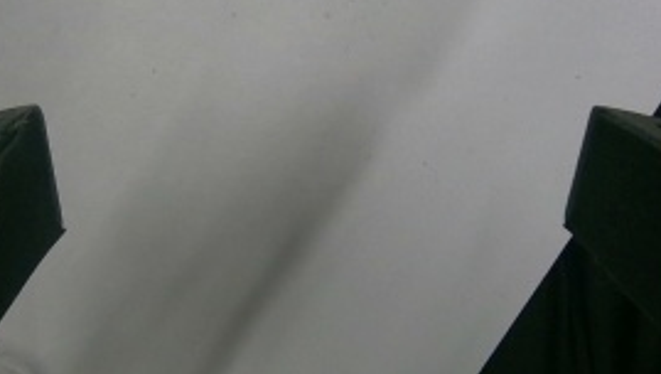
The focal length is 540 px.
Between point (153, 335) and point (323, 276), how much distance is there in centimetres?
4.9

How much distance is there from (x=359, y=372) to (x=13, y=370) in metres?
0.095

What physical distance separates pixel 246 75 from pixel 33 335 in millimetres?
87

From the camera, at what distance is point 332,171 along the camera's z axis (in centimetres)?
14.4

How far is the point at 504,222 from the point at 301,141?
6.7 cm

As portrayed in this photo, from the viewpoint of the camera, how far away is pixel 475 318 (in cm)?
16.8

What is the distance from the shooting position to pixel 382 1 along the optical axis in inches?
5.34

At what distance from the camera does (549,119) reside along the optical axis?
15.7 centimetres

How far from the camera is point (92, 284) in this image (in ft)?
0.442

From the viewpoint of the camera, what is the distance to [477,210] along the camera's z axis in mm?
158

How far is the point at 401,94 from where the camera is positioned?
14.3 cm

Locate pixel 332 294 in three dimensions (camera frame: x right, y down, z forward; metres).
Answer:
(0.000, 0.030, 0.153)

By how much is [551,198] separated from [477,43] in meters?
0.053

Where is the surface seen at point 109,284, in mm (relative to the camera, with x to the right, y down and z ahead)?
(-58, 25, 136)

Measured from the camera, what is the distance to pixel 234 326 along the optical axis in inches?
5.84

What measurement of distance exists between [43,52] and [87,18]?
13 millimetres

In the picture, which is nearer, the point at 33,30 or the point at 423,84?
the point at 33,30

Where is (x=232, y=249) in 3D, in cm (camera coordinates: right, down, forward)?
(-2.7, 1.7, 14.2)

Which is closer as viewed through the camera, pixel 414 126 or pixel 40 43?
pixel 40 43

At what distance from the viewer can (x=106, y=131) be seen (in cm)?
12.6

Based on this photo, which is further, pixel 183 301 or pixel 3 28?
pixel 183 301
